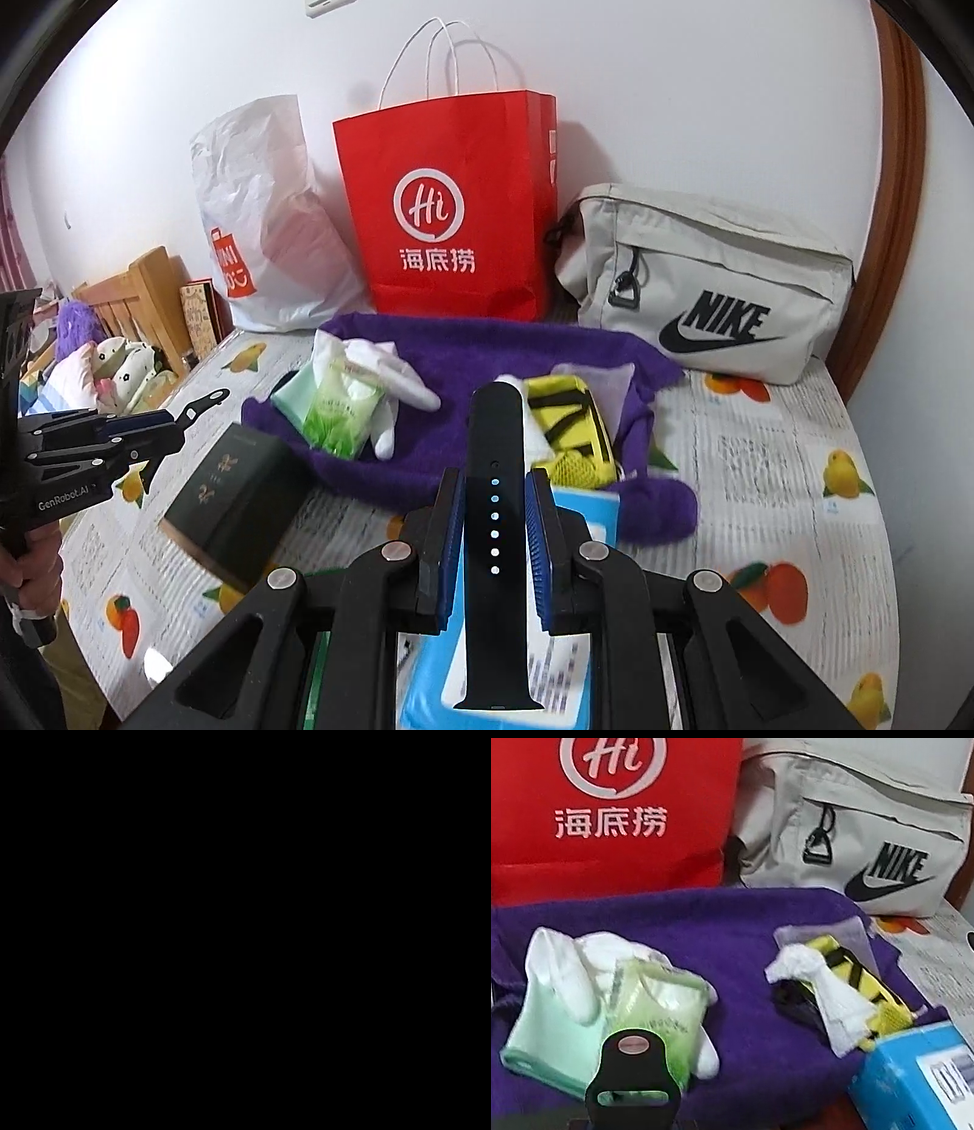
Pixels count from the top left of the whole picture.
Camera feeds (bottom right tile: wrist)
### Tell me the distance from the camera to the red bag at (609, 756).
About 34.4 centimetres.

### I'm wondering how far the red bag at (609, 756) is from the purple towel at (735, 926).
About 19.3 centimetres.

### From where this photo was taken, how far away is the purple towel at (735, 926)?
About 43.3 centimetres.

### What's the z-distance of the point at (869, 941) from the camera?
About 41.5 centimetres.

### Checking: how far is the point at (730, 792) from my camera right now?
About 40.6 centimetres.

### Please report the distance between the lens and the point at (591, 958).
About 27.5 centimetres.

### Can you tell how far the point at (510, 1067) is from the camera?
About 21.4 centimetres.

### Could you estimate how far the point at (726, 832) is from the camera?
About 43.1 centimetres.

